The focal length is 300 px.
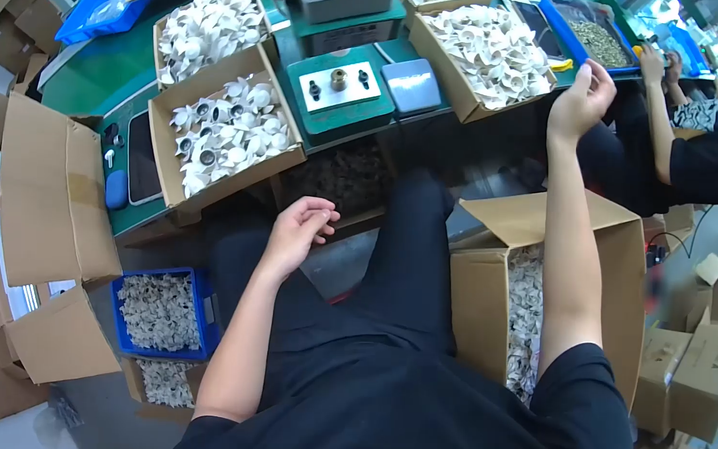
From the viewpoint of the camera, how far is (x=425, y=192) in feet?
2.09

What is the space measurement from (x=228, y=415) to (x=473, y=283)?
1.444 ft

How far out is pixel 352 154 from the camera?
3.626ft

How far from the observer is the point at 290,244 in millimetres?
404

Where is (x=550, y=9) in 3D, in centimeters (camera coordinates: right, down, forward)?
(46.1, -51.5, 45.6)

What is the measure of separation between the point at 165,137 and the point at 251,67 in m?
0.17

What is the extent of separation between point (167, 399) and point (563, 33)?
179.0 centimetres

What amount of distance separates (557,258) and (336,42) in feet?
1.24

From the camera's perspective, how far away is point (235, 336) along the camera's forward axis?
0.36 metres

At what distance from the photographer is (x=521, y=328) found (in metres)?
0.67

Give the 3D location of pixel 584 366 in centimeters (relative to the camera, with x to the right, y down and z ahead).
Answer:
(25.5, 15.9, 23.2)

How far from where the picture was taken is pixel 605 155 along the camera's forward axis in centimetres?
65.3

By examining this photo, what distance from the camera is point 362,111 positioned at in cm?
38.2

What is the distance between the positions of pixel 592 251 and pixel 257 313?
47.5 cm

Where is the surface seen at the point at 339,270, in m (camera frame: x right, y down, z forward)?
(-0.072, 0.170, 1.097)

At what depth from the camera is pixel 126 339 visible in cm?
93.3

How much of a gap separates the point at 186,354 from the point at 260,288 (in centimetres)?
89.3

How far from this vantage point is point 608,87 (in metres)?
0.26
